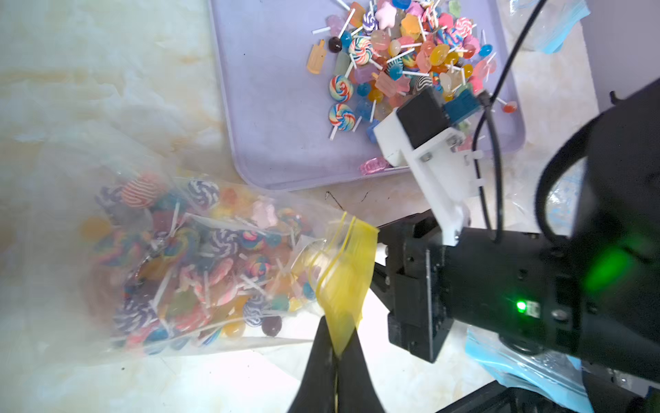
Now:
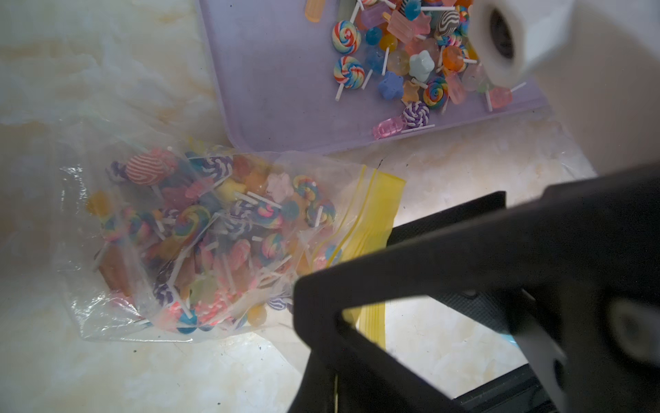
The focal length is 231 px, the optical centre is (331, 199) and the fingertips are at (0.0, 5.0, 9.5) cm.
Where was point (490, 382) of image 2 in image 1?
[458, 401]
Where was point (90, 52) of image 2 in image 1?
[113, 83]
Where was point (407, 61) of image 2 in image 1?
[390, 111]
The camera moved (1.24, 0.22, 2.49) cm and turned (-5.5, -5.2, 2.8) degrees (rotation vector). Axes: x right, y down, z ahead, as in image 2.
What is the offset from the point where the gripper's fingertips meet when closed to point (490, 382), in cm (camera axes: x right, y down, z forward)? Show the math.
In image 1: (458, 401)
Lens distortion: small, but non-square pixels can throw off triangulation
Depth by eye: about 23.9 cm
Right of the camera: about 16.4 cm
Down from the camera: about 17.8 cm
From the fingertips = (right, down, depth) - fingertips = (16.4, 17.8, 23.9) - (0.0, 5.0, 9.5) = (16.4, 12.8, 14.4) cm
Is that point where the fingertips would close? no
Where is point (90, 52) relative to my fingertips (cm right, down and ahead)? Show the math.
In image 1: (113, 83)
Lens distortion: small
With the camera's turn undone = (113, 83) rotated by (5.5, 5.2, -2.8) degrees = (135, 75)
Parallax in x = 135 - 90 = 45 px
Pixels from centre = 135 - 331 = -196 px
Depth = (focal length * move right - pixels from centre * move ahead) / parallax = (231 * 1.24 - (-196) * 2.49) / 45 = (286.44 - (-488.04)) / 45 = 774.48 / 45 = 17.2 cm
Right of the camera: about -18.0 cm
Down from the camera: about -10.3 cm
From the fingertips = (right, down, depth) - fingertips = (-18.0, -10.3, 17.2) - (0.0, 5.0, 9.5) = (-18.0, -15.3, 7.7) cm
Is that point where the fingertips would close? no
